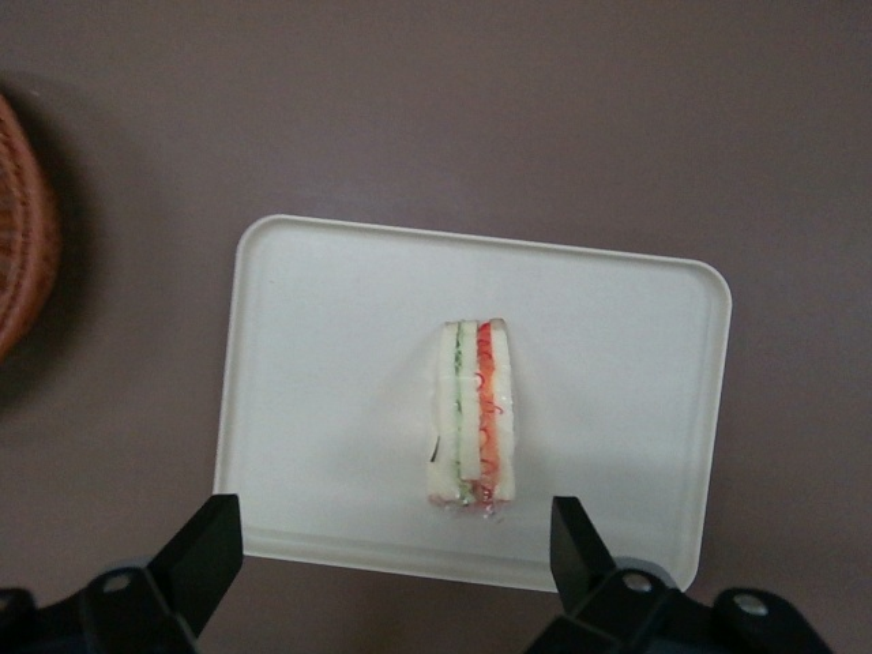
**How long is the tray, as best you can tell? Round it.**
39 centimeters

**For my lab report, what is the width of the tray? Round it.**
27 centimeters

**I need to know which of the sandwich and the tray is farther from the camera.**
the tray

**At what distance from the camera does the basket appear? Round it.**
39 centimeters

